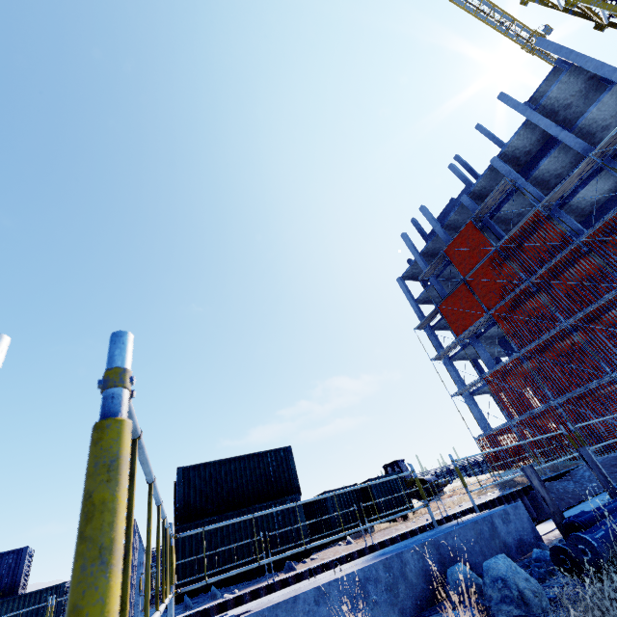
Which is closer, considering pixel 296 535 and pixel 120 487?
pixel 120 487

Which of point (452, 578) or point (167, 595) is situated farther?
point (452, 578)

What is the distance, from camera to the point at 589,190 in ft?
75.3

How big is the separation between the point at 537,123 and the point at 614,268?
13.3 m

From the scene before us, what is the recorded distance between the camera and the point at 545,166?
25.3 m

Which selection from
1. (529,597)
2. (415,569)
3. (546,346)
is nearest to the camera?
(529,597)

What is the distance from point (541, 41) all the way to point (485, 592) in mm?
37249

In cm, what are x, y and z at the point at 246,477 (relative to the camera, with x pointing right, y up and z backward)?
(-326, -888, -1619)

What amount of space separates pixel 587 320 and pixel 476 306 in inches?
317

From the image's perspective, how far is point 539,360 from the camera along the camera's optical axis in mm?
23016

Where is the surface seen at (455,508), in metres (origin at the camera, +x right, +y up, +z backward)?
(7.75, -10.55, -16.27)

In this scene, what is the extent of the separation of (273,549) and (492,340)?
91.8 feet

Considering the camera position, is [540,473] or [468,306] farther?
[468,306]

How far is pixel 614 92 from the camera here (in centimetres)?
2152

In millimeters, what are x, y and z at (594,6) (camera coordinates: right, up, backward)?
(10771, 11389, -11625)

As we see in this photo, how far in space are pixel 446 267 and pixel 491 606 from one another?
34290mm

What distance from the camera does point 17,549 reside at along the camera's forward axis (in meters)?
20.6

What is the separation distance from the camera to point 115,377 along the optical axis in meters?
0.68

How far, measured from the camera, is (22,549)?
20703 mm

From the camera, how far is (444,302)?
30.8 metres

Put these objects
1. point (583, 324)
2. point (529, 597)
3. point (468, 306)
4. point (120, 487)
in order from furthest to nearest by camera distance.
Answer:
point (468, 306) > point (583, 324) > point (529, 597) > point (120, 487)

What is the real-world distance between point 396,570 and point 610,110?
33.6m

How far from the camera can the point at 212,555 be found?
12.7m
